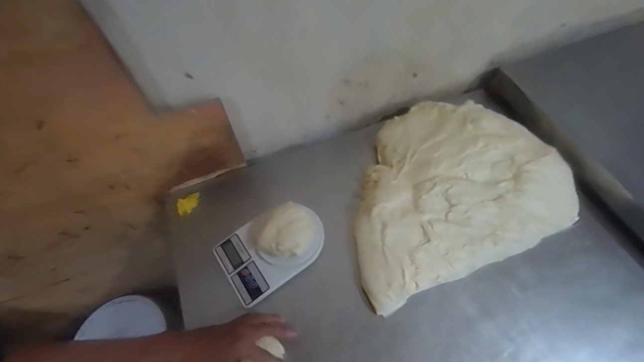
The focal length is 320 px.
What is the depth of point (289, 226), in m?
0.603
